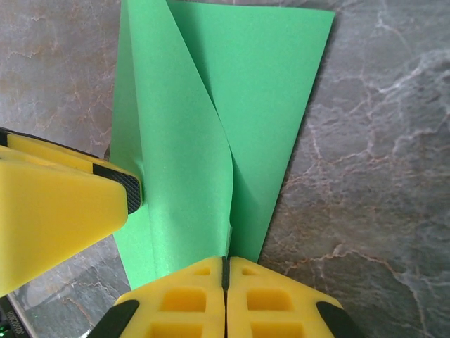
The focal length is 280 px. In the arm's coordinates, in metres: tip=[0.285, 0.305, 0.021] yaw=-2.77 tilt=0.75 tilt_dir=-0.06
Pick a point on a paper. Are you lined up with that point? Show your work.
Paper: pixel (260, 105)
Spot straight below the gripper: (236, 265)
Gap right in the picture ≈ 0.011 m
Gap up in the picture ≈ 0.054 m
Picture right, in the arm's axes = (cos(yaw), sin(yaw)) = (cos(-2.77), sin(-2.77)) = (-0.932, -0.363)
Picture up, in the arm's axes = (-sin(yaw), cos(yaw)) = (0.363, -0.932)
Move = gap right · picture right + gap up · picture up = 0.011 · (-0.932, -0.363) + 0.054 · (0.363, -0.932) = (0.009, -0.054) m
Target = tip + move = (0.285, 0.305) + (0.009, -0.054) = (0.294, 0.251) m
Length of the move = √(0.009² + (-0.054)²) = 0.055 m
Lined up (within 0.02 m)? 0.055 ≥ 0.02, so no
